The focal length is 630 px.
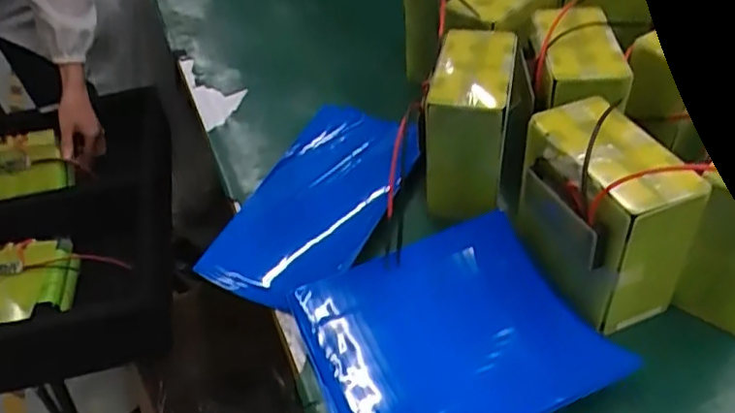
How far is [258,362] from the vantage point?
117.6cm

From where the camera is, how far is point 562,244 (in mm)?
545

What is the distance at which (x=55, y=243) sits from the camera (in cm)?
93.6

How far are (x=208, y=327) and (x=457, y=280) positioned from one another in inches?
24.62

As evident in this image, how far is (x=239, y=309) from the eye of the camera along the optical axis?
1.070 metres

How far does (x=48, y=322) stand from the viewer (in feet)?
2.724

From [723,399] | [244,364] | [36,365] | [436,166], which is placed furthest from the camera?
[244,364]

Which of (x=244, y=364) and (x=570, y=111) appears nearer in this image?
(x=570, y=111)

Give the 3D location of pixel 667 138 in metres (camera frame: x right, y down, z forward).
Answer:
(0.301, -0.069, 0.632)

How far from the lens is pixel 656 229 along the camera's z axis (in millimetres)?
477

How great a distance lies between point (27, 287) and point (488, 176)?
665 millimetres

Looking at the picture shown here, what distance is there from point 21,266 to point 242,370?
43.4cm

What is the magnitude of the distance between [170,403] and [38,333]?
38.4 cm

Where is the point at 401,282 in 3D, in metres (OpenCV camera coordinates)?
(0.031, 0.069, 0.573)

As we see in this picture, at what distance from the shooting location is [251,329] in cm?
111.6

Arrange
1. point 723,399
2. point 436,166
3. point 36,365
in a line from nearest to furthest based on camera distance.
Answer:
point 723,399, point 436,166, point 36,365

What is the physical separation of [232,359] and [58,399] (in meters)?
0.326

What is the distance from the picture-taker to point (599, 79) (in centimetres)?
60.3

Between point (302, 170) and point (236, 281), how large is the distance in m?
0.152

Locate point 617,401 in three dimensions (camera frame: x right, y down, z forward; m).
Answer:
(0.196, 0.153, 0.495)

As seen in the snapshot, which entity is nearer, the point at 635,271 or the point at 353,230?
the point at 635,271

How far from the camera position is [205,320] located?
42.11 inches

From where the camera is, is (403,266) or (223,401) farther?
(223,401)
